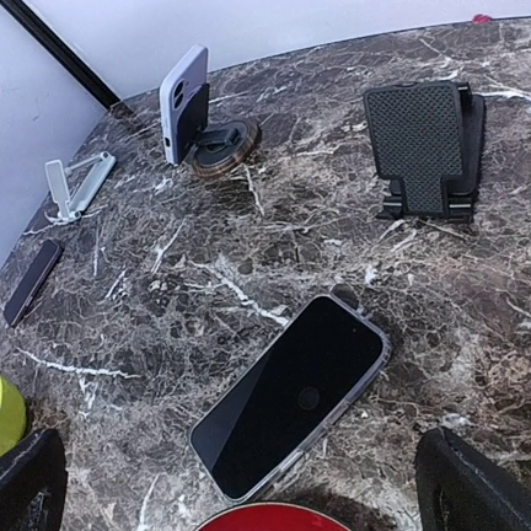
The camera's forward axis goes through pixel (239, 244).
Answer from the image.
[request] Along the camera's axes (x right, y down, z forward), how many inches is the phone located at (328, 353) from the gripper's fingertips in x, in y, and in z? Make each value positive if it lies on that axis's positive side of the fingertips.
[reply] (2.3, 0.7, 6.7)
